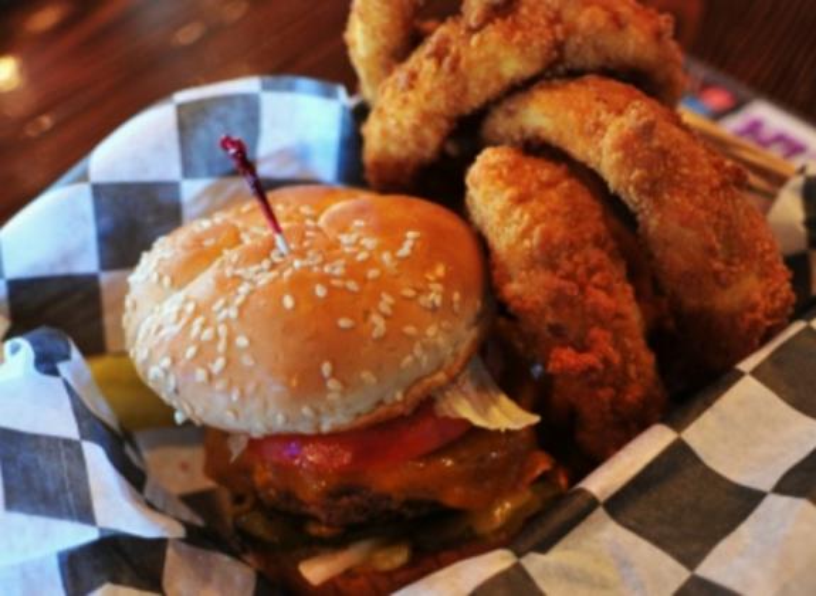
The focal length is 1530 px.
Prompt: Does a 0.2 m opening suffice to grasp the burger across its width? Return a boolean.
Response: True

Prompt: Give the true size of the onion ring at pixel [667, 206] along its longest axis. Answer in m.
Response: 0.097 m.

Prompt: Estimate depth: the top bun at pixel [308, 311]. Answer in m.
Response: 0.436 m.

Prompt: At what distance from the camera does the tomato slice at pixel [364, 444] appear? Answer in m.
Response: 0.451 m.

